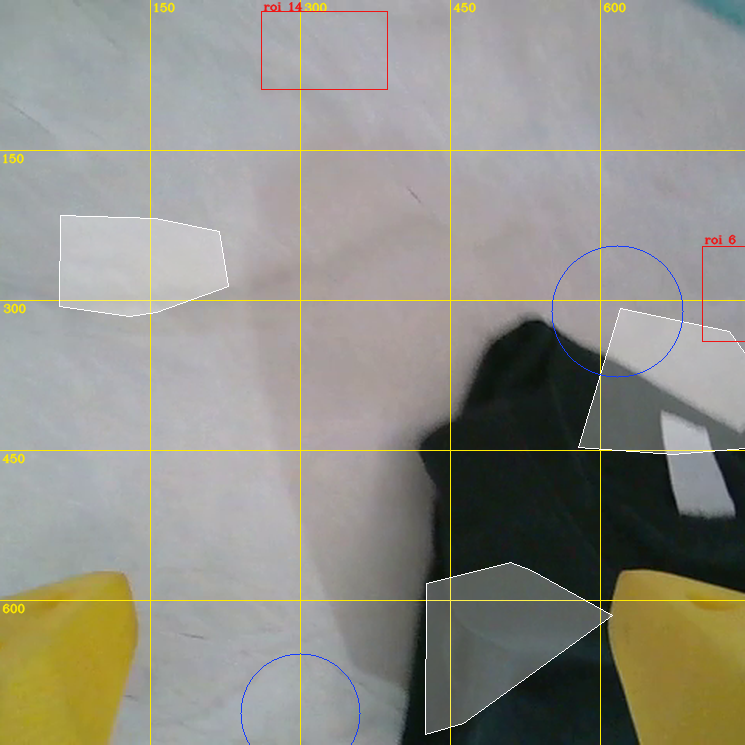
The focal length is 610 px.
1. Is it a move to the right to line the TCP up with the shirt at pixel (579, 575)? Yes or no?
Yes
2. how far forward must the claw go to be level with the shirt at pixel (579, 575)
94 mm more.
